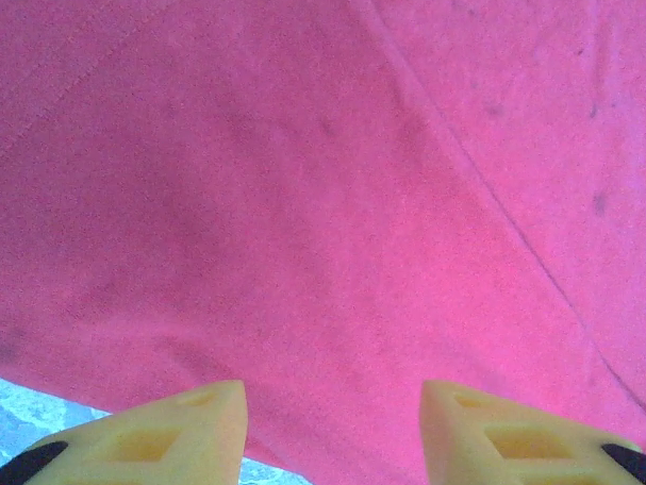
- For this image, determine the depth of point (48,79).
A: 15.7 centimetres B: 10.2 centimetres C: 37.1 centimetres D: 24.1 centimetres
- B
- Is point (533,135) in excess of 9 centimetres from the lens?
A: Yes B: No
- A
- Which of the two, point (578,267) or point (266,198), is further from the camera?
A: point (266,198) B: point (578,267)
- B
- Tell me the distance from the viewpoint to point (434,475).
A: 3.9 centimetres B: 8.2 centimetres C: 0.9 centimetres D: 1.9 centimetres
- B
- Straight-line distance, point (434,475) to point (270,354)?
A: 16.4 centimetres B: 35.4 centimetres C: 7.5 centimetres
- C
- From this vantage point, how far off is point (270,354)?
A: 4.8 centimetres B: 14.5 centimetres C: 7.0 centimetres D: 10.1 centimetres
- B
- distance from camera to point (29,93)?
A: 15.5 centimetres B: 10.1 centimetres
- B
